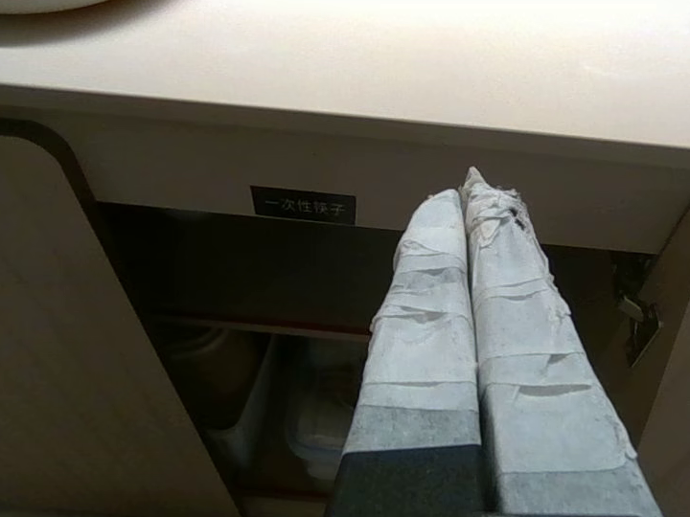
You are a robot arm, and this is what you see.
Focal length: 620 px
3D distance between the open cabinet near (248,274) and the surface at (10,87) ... 15.8 in
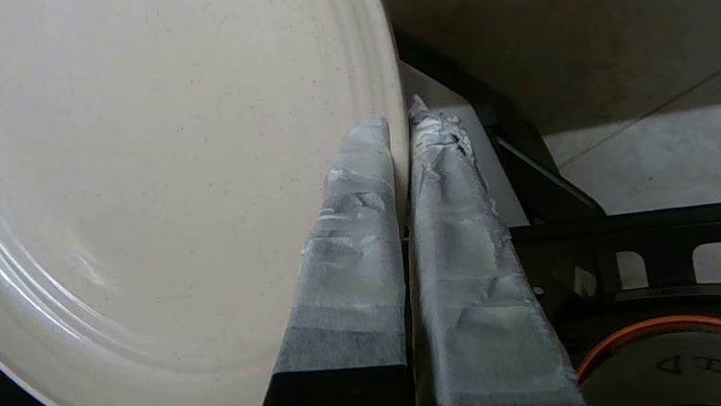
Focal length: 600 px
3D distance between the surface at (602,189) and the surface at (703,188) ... 4.0 in
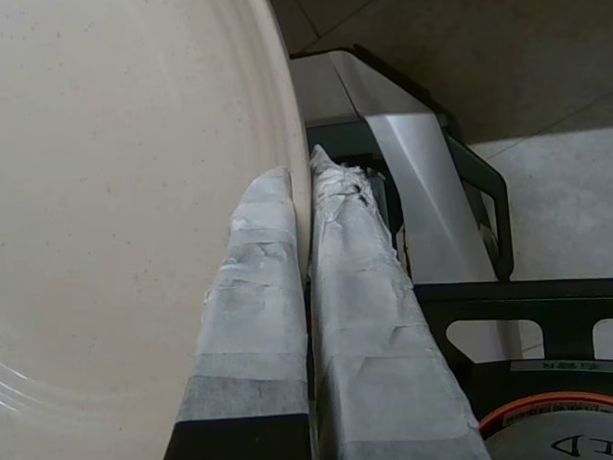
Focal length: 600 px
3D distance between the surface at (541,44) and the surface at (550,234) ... 12.9 in
